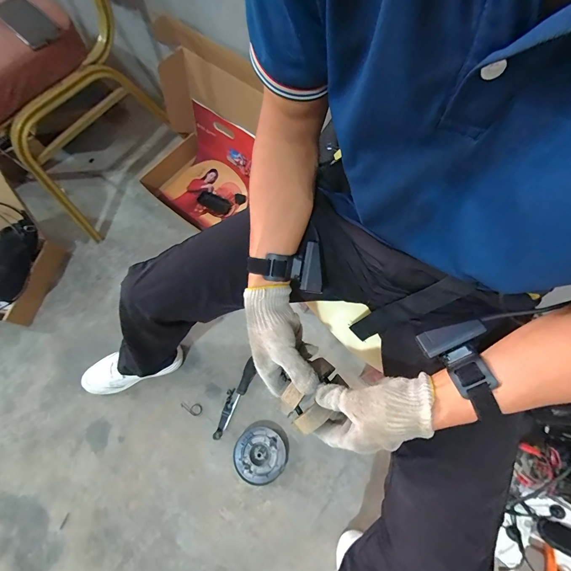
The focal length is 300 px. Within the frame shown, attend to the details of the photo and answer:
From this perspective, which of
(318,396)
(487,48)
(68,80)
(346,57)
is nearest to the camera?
(487,48)

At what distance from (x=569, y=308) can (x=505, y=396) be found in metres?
0.11

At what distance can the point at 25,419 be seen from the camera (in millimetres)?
811

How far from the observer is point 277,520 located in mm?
716

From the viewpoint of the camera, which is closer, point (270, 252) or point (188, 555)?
point (270, 252)

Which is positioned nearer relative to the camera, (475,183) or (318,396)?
(475,183)

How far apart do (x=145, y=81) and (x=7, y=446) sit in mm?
1182

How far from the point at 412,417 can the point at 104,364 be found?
818 millimetres

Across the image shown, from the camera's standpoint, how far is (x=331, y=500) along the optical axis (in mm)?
727

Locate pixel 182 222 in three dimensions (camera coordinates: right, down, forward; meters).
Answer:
(-0.361, -0.221, 1.036)

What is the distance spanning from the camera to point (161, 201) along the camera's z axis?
1051 millimetres

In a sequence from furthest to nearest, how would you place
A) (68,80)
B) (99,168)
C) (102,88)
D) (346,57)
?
(99,168)
(102,88)
(68,80)
(346,57)

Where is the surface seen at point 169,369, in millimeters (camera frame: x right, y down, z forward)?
(-325, 235, 830)

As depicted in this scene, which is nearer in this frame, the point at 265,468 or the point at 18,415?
the point at 265,468

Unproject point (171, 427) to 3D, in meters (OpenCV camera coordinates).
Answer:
(-0.306, 0.380, 0.790)

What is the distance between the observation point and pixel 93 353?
88.5 cm

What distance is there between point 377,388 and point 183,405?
644mm

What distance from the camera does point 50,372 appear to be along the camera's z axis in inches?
33.24

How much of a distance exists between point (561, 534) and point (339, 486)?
18.81 inches

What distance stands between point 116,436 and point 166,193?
2.576ft

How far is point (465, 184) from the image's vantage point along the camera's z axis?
0.733 feet

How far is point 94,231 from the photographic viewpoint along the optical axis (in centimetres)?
101.7

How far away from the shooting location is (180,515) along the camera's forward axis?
28.42 inches
